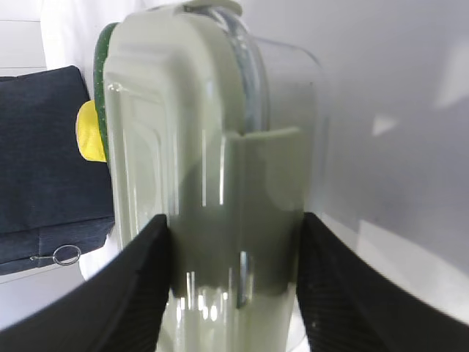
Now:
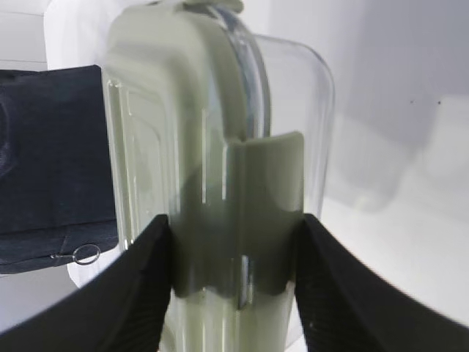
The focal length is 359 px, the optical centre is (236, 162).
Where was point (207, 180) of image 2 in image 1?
moved
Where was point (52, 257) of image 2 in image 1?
[31, 258]
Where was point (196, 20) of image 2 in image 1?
moved
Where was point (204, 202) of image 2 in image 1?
moved
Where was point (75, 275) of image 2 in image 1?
[83, 274]
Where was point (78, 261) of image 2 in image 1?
[60, 262]
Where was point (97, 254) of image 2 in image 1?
[77, 255]
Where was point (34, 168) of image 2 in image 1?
[4, 172]
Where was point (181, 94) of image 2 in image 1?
moved
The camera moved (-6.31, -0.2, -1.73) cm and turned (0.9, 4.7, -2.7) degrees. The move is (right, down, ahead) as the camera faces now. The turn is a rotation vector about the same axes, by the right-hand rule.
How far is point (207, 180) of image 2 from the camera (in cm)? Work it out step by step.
Same point in image 1: it moved, so can't triangulate
Estimated depth ≈ 8.9 cm
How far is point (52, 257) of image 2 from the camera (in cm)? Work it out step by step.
Same point in image 1: (31, 258)
Lens distortion: small
Without the rotation = (31, 258) rotated by (-0.9, -4.7, 2.7) degrees = (-16, 258)
Shift in x = -16 - 52 = -68 px
Pixels from centre = -16 - 236 = -252 px
Depth = (focal length · move right - pixels from centre · move ahead) / shift = (359 · (-6.31) - (-252) · (-1.73)) / (-68) = (-2265.29 - 435.96) / (-68) = -2701.25 / (-68) = 39.7 cm
